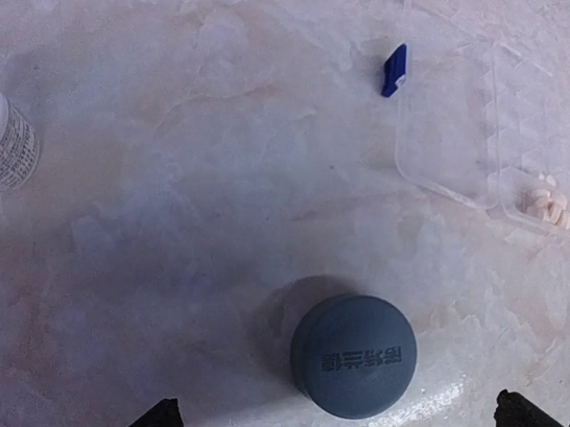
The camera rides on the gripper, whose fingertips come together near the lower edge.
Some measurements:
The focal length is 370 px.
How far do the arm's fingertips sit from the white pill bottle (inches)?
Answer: About 6.4 inches.
